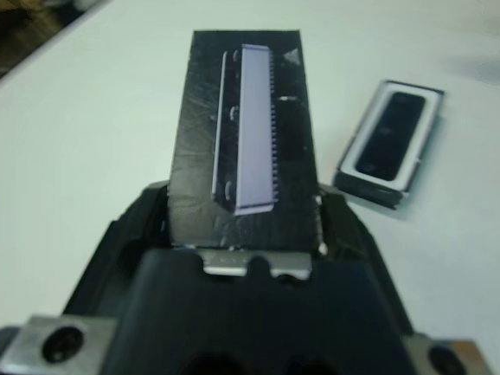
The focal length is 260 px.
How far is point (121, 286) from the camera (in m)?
0.067
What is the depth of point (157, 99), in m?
0.303
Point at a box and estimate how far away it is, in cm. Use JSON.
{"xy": [245, 188], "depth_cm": 9.4}
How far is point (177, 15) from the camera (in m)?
0.393
